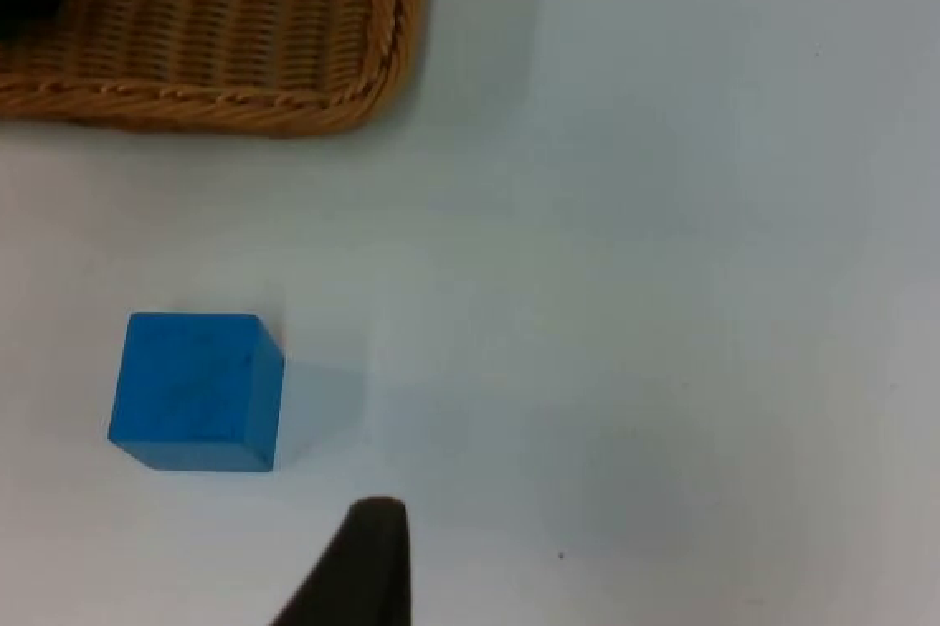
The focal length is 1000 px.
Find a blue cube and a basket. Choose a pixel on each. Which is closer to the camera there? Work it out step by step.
Blue cube: at (199, 387), depth ≈ 36.5 cm
Basket: at (246, 2), depth ≈ 47.8 cm
Compare the depths: 36.5 < 47.8
Closer: blue cube
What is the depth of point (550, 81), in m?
0.465
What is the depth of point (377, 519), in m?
0.107
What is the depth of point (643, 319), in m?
0.417
